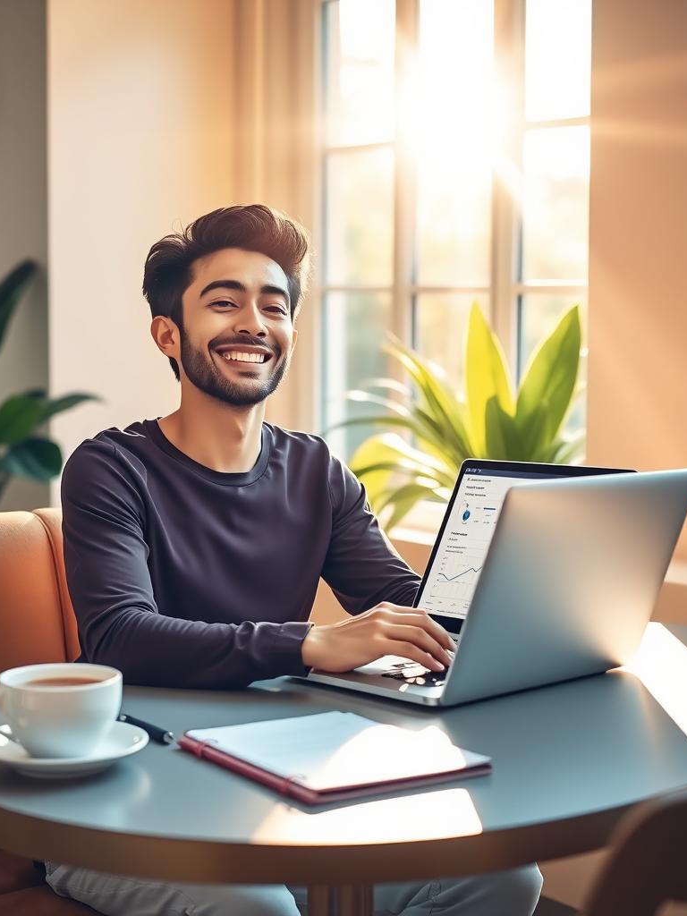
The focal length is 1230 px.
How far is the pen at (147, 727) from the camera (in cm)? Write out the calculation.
Opposite edges: (118, 717), (175, 742)
Actual size parallel to the image plane ~ 6.1 cm
Apparent size = sqrt((175 - 118)**2 + (742 - 717)**2) = 62 px
Depth = focal length * actual size / apparent size = 1230 * 6.1 / 62 = 121.0 cm
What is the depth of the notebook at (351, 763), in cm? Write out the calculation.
Opposite edges: (176, 742), (488, 769)
Actual size parallel to the image plane ~ 28.6 cm
Apparent size = sqrt((488 - 176)**2 + (769 - 742)**2) = 313 px
Depth = focal length * actual size / apparent size = 1230 * 28.6 / 313 = 112.4 cm
